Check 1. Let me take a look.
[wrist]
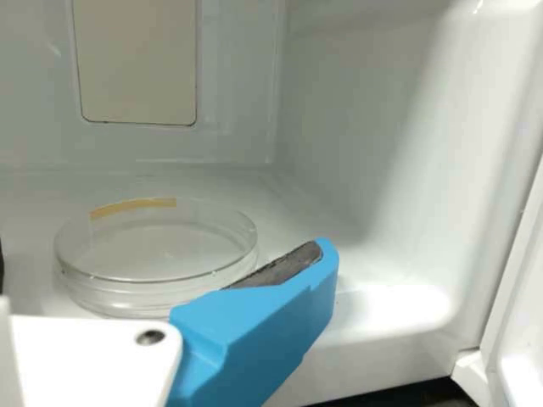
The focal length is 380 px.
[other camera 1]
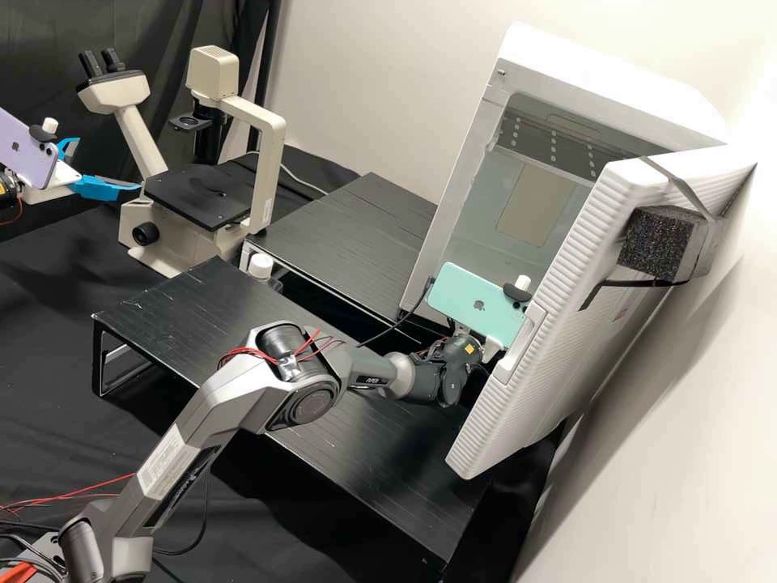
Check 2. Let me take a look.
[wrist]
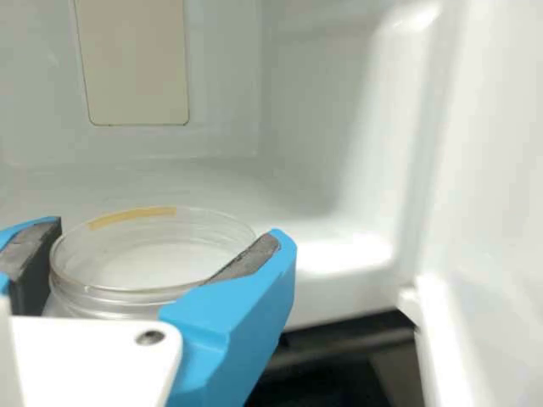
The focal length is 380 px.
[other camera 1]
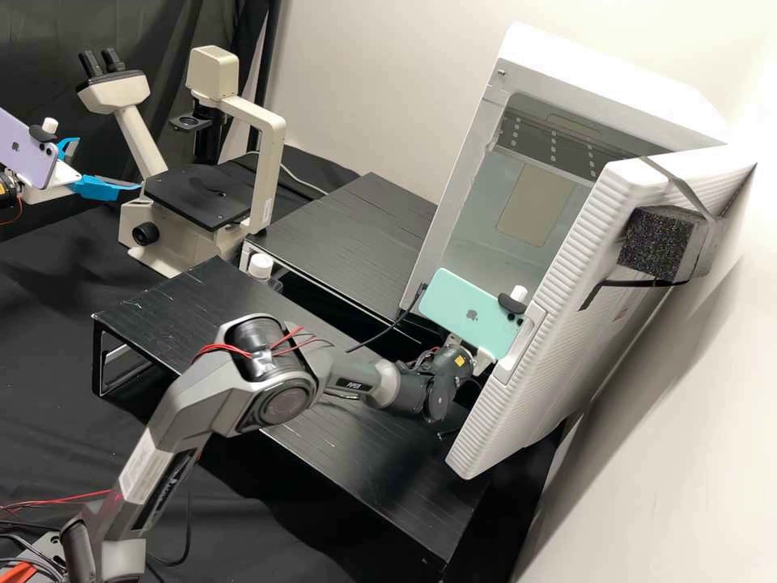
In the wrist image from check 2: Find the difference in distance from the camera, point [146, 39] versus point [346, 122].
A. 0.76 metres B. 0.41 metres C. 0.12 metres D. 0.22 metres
C.

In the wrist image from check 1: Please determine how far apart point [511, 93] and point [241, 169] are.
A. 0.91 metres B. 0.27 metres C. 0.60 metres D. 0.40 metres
B.

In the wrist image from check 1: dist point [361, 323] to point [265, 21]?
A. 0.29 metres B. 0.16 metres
A.

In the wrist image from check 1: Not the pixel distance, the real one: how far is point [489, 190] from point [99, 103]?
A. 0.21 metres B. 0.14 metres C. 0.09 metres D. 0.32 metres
D.

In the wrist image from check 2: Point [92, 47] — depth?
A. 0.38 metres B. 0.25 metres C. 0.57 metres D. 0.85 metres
A.

